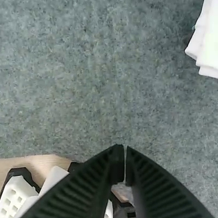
Prompt: Tell me how far into the scene the spot at pixel column 209, row 102 sits, measured from the camera.
1. 8 inches 2. 5 inches
Response: 1

Prompt: Tell me how far into the scene the spot at pixel column 159, row 38 sits, measured from the camera.
1. 16 inches 2. 8 inches
Response: 2

Prompt: Tell me how far into the scene the spot at pixel column 93, row 125 sits, measured from the camera.
1. 5 inches 2. 1 inch 3. 3 inches 4. 8 inches
Response: 4

